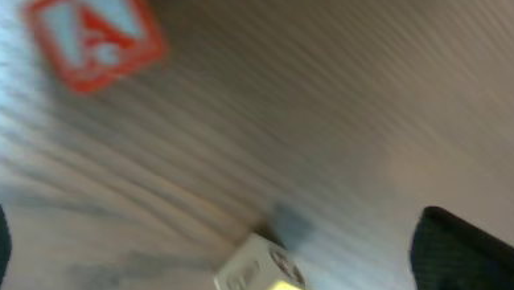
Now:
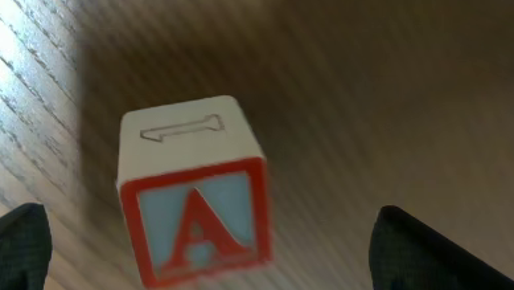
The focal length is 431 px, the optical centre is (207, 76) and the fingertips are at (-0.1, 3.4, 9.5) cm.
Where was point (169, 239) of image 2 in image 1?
[78, 46]
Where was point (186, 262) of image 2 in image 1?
[98, 64]
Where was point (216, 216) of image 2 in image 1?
[106, 20]
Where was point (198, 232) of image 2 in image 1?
[98, 37]
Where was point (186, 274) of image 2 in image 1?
[103, 74]
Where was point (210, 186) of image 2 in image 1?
out of view
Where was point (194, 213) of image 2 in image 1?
[89, 22]
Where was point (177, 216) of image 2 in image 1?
[75, 25]
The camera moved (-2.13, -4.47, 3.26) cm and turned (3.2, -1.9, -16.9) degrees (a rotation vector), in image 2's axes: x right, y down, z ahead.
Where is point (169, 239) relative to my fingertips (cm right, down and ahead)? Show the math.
In image 1: (78, 46)
Lens distortion: small
Without the rotation = (78, 46) rotated by (-3.2, 1.9, 16.9) degrees = (104, 36)
Shift in y = 36 - 239 = -203 px
Pixels from centre = 36 - 76 = -40 px
Depth = (focal length * move down - pixels from centre * move ahead) / shift = (431 * (-4.47) - (-40) * 3.26) / (-203) = (-1926.57 - (-130.4)) / (-203) = -1796.17 / (-203) = 8.8 cm
Right of the camera = (x - centre x) * depth / focal length = (169 - 207) * 8.8 / 431 = -0.8 cm
Down from the camera = (y - centre y) * depth / focal length = (239 - 76) * 8.8 / 431 = 3.3 cm
Offset = (right, down, depth) - fingertips = (-0.8, 3.3, 8.8) - (-0.1, 3.4, 9.5) = (-0.7, -0.1, -0.7) cm
Between the fingers? yes
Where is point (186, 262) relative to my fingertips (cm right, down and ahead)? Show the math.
In image 1: (98, 64)
Lens distortion: small
Without the rotation = (98, 64) rotated by (-3.2, 1.9, 16.9) degrees = (118, 59)
Shift in y = 59 - 262 = -203 px
Pixels from centre = 59 - 76 = -17 px
Depth = (focal length * move down - pixels from centre * move ahead) / shift = (431 * (-4.47) - (-17) * 3.26) / (-203) = (-1926.57 - (-55.42)) / (-203) = -1871.15 / (-203) = 9.2 cm
Right of the camera = (x - centre x) * depth / focal length = (186 - 207) * 9.2 / 431 = -0.4 cm
Down from the camera = (y - centre y) * depth / focal length = (262 - 76) * 9.2 / 431 = 4.0 cm
Offset = (right, down, depth) - fingertips = (-0.4, 4.0, 9.2) - (-0.1, 3.4, 9.5) = (-0.3, 0.6, -0.3) cm
Between the fingers? yes
